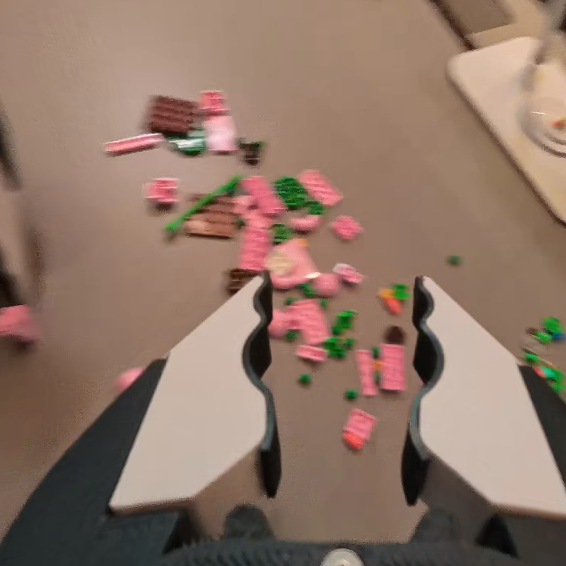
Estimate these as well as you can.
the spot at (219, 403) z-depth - 3.2 in
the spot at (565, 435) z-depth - 2.5 in
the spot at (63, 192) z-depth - 10.9 in
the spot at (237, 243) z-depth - 11.1 in
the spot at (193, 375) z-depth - 3.5 in
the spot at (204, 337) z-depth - 4.1 in
